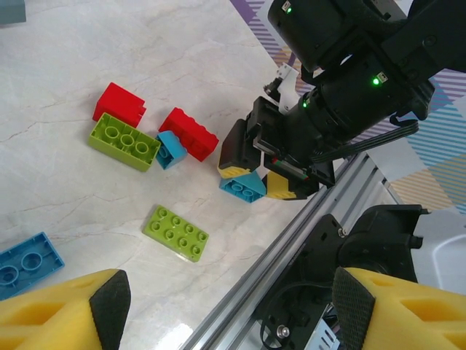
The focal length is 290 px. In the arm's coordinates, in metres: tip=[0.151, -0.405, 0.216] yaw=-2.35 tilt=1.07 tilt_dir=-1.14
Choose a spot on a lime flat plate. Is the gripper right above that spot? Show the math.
Lime flat plate: pixel (175, 232)
Where the gripper would land: (102, 314)
Error right in the image ≈ 0.051 m
Error up in the image ≈ 0.075 m
Image right, in the arm's axes = (cos(yaw), sin(yaw)) = (cos(-2.35), sin(-2.35)) = (-0.703, -0.711)
Image up, in the arm's axes = (-sin(yaw), cos(yaw)) = (0.711, -0.703)
Move = error right × image right + error up × image up = 0.051 × (-0.703, -0.711) + 0.075 × (0.711, -0.703) = (0.017, -0.089) m
New position = tip + move = (0.151, -0.405) + (0.017, -0.089) = (0.168, -0.494) m
Distance to move = √(0.017² + (-0.089)²) = 0.091 m
Lined up (within 0.02 m)? 0.091 ≥ 0.02, so no
